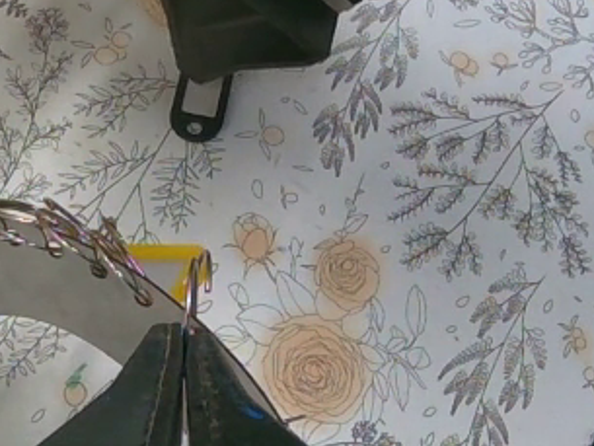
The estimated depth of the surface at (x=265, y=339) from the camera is 286 mm.
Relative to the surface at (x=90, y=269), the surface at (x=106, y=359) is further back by 112 mm.
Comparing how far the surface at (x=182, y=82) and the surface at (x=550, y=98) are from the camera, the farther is the surface at (x=550, y=98).
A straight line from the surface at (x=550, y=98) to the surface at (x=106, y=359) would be 232 mm long.
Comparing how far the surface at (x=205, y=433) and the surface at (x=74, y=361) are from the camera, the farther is the surface at (x=74, y=361).
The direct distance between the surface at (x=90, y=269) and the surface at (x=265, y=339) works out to 139 mm.
